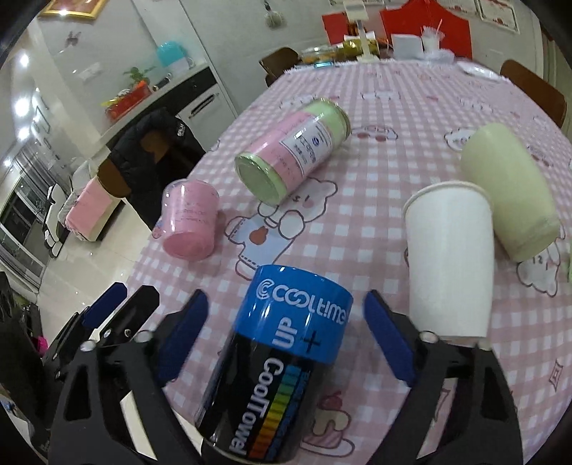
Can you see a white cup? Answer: yes
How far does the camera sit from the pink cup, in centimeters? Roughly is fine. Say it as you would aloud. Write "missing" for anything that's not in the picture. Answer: nineteen centimetres
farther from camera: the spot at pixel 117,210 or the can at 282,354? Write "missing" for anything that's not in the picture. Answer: the spot at pixel 117,210
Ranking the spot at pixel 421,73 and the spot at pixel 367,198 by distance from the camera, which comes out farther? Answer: the spot at pixel 421,73
